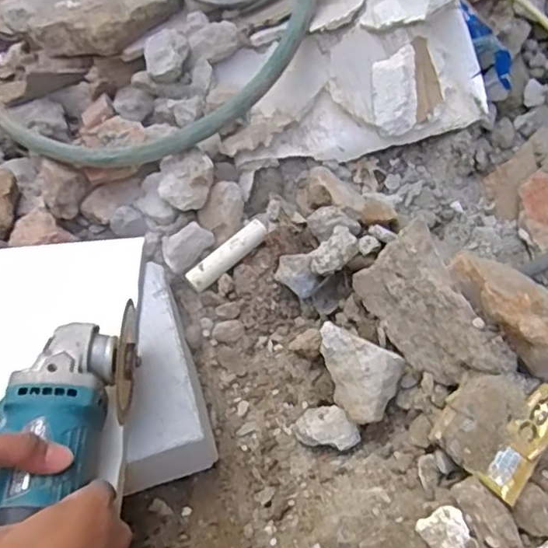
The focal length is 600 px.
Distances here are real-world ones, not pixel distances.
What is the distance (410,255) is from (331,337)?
101 millimetres

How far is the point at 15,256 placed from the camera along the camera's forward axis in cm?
63.4

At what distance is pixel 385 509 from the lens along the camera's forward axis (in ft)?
1.457

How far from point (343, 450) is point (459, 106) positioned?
34.7 centimetres

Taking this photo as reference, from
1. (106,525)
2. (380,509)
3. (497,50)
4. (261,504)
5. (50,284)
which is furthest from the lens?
(50,284)

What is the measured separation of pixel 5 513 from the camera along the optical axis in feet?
1.291

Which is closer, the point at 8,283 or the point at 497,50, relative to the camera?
the point at 497,50

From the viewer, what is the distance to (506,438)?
1.328ft

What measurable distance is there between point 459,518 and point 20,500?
291 mm

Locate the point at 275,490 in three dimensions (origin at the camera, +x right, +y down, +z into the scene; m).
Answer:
(0.002, 0.193, 0.523)

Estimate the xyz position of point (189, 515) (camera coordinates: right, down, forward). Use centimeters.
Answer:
(-7.6, 22.0, 54.1)

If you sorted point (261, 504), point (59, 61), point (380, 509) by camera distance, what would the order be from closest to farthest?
point (380, 509) → point (261, 504) → point (59, 61)

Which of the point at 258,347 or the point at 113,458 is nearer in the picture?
the point at 113,458

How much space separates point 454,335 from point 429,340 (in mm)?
35

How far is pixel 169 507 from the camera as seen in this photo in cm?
54.9

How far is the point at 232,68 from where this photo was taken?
2.217ft

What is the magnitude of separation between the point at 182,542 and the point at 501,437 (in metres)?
0.298

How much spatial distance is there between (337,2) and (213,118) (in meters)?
0.181

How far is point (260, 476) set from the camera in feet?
1.753

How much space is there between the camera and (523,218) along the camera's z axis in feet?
1.877

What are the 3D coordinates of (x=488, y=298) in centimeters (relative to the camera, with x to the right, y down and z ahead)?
(16.1, 1.9, 43.6)

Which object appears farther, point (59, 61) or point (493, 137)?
point (59, 61)

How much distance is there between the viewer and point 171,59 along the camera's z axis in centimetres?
65.8
